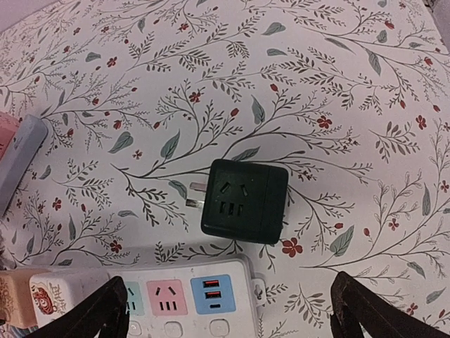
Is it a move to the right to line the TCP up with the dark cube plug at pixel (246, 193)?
yes
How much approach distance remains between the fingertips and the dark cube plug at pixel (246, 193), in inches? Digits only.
3.2
